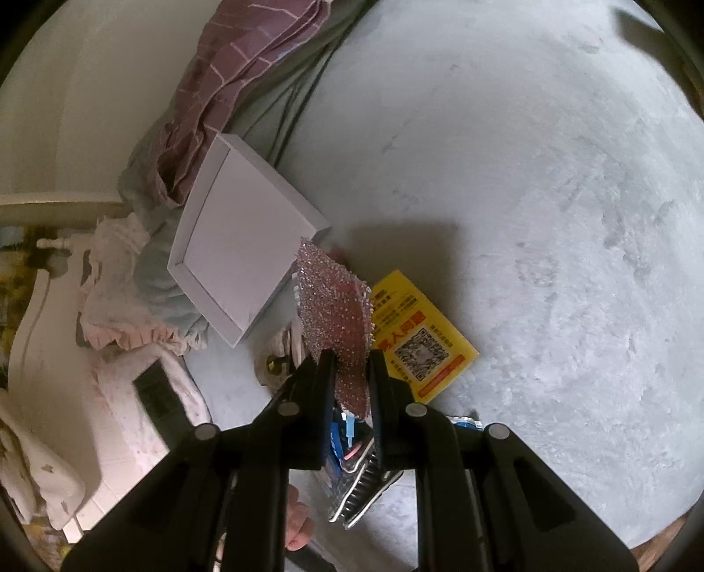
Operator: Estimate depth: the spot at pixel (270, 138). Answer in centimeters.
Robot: Approximately 32.3 cm.
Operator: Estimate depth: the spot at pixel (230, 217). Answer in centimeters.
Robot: Approximately 35.2 cm.
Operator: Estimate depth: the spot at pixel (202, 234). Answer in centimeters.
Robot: Approximately 38.6 cm.
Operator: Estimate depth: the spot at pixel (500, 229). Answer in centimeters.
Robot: Approximately 17.5 cm.
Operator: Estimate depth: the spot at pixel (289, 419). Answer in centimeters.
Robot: Approximately 7.5 cm.
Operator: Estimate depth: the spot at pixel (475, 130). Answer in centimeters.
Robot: Approximately 17.8 cm.
